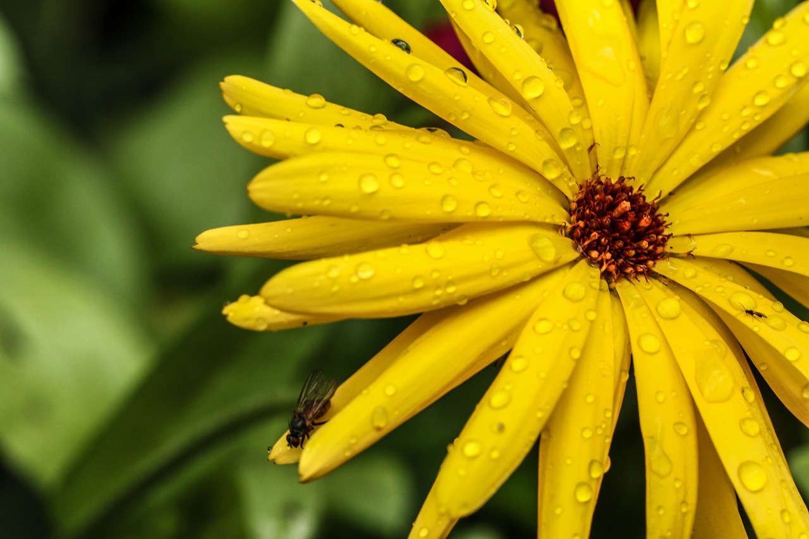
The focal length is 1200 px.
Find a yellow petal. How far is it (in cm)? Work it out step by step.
Pixel: (403, 190)
Edge pixels: (250, 183), (565, 210)
Apparent size = √((565 − 250)² + (210 − 183)²) = 316 px
Real size ≈ 2.5 cm
Distance = focal length × real size ÷ apparent size = 1200 × 2.5 ÷ 316 = 9.5 cm
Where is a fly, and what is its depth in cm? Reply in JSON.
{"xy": [311, 407], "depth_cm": 9.6}
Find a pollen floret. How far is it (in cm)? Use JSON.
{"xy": [617, 227], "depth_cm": 10.7}
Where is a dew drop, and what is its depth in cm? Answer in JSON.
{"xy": [713, 375], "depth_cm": 9.7}
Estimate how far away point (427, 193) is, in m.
0.094
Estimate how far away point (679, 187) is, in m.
0.111
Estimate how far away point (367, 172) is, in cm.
9.2
